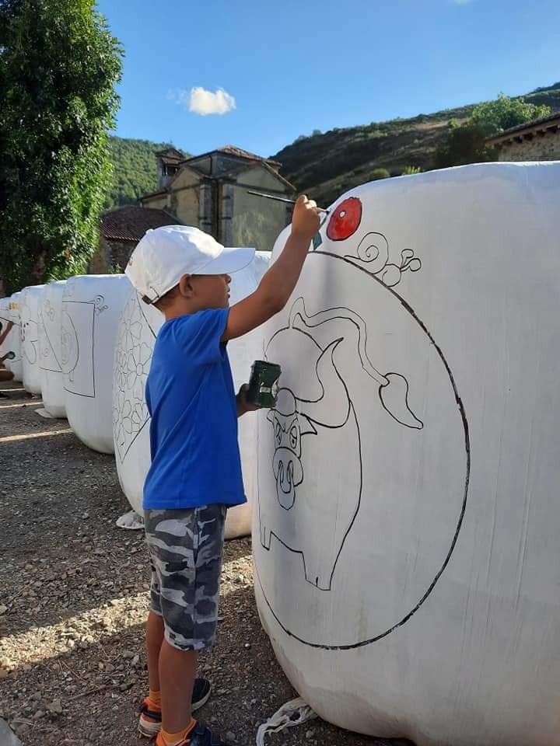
1. Estimate depth: the green paint can. Answer in meters. Answer in JSON.
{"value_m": 1.57}
2. What's the distance from my viewpoint to the orange sneaker located at [155, 713]? Answer in meters. Answer in JSON.
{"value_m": 1.64}
3. For this image, determine the depth of the white baseball cap. Answer in meters. Answer in JSON.
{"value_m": 1.54}
4. The white baseball cap located at [179, 259] is how far from the orange sneaker located at [155, 713]? Answer in meters. Answer in JSON.
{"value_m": 0.89}
5. What's the distance from my viewpoint to the paintbrush? Answer in meters. Answer in JSON.
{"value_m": 1.70}
6. In this image, which is closer: point [549, 207] or point [166, 354]? Answer in JSON.
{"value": "point [549, 207]"}
7. Estimate the real-world distance between point [166, 354] and the green paint can located at [263, 383]. Answer in meters. Answer in JSON.
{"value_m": 0.19}
